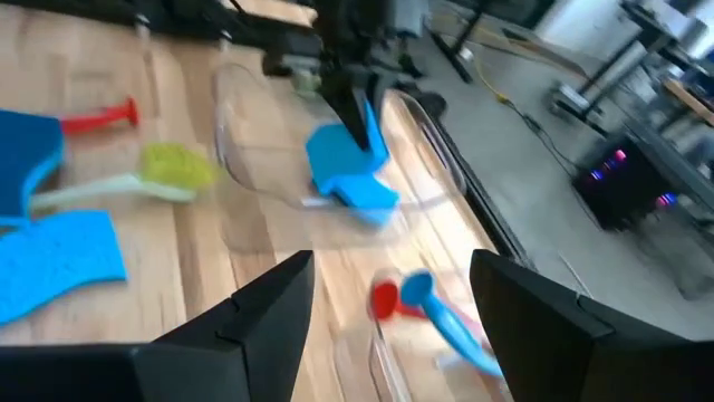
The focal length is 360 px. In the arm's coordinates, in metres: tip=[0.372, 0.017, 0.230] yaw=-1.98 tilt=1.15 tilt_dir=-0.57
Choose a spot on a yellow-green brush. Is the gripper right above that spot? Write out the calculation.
Yellow-green brush: pixel (176, 172)
Spot straight below the gripper: below the picture
Gap right in the picture: about -0.128 m
Gap up in the picture: about 0.187 m
Picture right, in the arm's axes = (cos(yaw), sin(yaw)) = (cos(-1.98), sin(-1.98)) = (-0.398, -0.917)
Picture up, in the arm's axes = (-sin(yaw), cos(yaw)) = (0.917, -0.398)
Move = gap right * picture right + gap up * picture up = -0.128 * (-0.398, -0.917) + 0.187 * (0.917, -0.398) = (0.222, 0.043) m
New position = tip + move = (0.372, 0.017) + (0.222, 0.043) = (0.594, 0.060) m
Length of the move = sqrt(0.222^2 + 0.043^2) = 0.226 m
Lined up (within 0.02 m)? 0.226 >= 0.02, so no
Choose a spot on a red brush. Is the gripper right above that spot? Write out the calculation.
Red brush: pixel (78, 124)
Spot straight below the gripper: below the picture
Gap right in the picture: about -0.232 m
Gap up in the picture: about 0.229 m
Picture right, in the arm's axes = (cos(yaw), sin(yaw)) = (cos(-1.98), sin(-1.98)) = (-0.398, -0.917)
Picture up, in the arm's axes = (-sin(yaw), cos(yaw)) = (0.917, -0.398)
Move = gap right * picture right + gap up * picture up = -0.232 * (-0.398, -0.917) + 0.229 * (0.917, -0.398) = (0.302, 0.122) m
New position = tip + move = (0.372, 0.017) + (0.302, 0.122) = (0.674, 0.139) m
Length of the move = sqrt(0.302^2 + 0.122^2) = 0.326 m
Lined up (within 0.02 m)? 0.326 >= 0.02, so no
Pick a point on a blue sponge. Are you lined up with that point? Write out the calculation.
Blue sponge: pixel (60, 255)
Spot straight below the gripper: below the picture
Gap right in the picture: about -0.181 m
Gap up in the picture: about 0.096 m
Picture right, in the arm's axes = (cos(yaw), sin(yaw)) = (cos(-1.98), sin(-1.98)) = (-0.398, -0.917)
Picture up, in the arm's axes = (-sin(yaw), cos(yaw)) = (0.917, -0.398)
Move = gap right * picture right + gap up * picture up = -0.181 * (-0.398, -0.917) + 0.096 * (0.917, -0.398) = (0.160, 0.128) m
New position = tip + move = (0.372, 0.017) + (0.160, 0.128) = (0.532, 0.145) m
Length of the move = sqrt(0.160^2 + 0.128^2) = 0.205 m
Lined up (within 0.02 m)? 0.205 >= 0.02, so no
